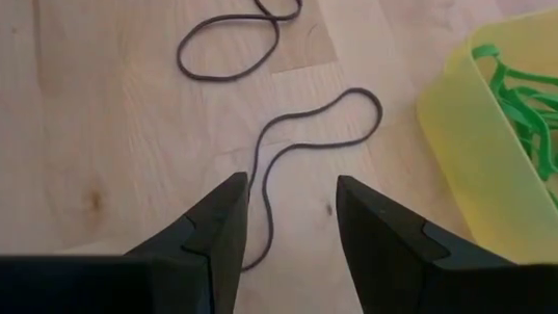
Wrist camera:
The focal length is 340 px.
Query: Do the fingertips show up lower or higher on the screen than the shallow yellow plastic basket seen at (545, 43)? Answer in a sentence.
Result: The fingertips are lower in the photo.
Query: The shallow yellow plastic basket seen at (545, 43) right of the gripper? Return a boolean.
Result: True
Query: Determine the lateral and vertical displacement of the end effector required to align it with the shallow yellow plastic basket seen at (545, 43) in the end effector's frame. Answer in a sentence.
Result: The in-plane displacement from the gripper axis to the shallow yellow plastic basket seen at (545, 43) amounts to 16.1 cm to the right and 3.3 cm up.
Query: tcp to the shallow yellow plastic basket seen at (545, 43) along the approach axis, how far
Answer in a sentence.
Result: The fingertips would draw level with the shallow yellow plastic basket seen at (545, 43) after a forward move of 11.5 cm.
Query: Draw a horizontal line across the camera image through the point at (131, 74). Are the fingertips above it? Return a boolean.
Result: False.
